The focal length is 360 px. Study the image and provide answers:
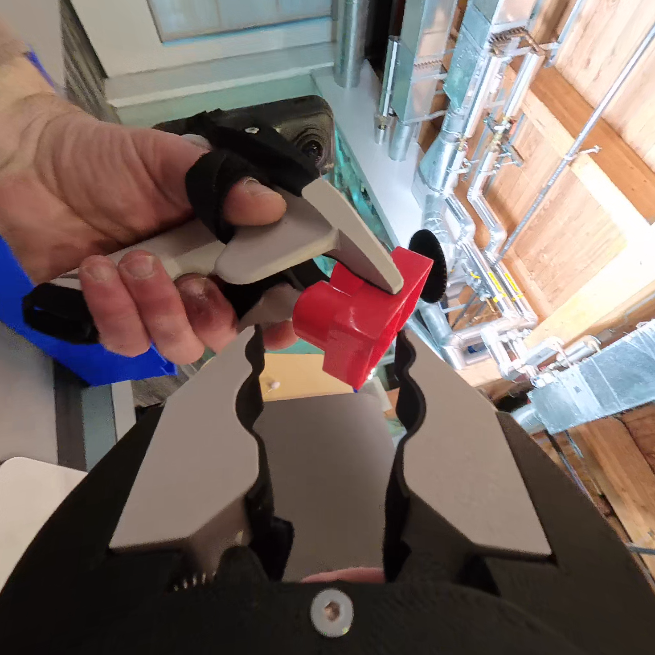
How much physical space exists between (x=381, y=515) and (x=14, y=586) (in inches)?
16.94

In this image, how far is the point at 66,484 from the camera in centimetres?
33.5

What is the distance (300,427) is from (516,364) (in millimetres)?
2566

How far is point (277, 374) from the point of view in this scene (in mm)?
397

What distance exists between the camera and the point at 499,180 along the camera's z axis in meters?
3.59

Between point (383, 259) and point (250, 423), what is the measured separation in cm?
8.0

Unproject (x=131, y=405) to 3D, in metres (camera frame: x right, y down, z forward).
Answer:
(-0.306, 0.126, 0.552)

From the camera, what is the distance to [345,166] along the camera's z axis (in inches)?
206.57

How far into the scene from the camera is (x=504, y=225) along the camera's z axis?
3642 millimetres

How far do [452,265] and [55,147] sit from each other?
11.498ft

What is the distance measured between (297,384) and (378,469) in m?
0.17

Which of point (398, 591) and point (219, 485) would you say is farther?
point (219, 485)

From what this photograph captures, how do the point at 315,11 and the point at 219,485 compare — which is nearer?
the point at 219,485

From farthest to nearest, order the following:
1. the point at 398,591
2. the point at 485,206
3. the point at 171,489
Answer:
1. the point at 485,206
2. the point at 171,489
3. the point at 398,591

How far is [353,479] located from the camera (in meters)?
0.41

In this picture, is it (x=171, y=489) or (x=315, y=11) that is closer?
(x=171, y=489)

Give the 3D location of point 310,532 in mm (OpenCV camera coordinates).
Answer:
(-16, 199, 325)

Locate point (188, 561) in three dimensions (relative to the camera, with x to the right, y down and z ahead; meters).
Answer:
(-0.024, 0.041, 0.058)

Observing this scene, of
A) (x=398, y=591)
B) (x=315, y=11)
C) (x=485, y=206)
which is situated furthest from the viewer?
(x=315, y=11)

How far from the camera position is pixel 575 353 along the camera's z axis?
91.07 inches

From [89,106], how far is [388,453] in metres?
4.39

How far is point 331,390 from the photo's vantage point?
45.2 cm

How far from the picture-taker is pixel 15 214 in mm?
161
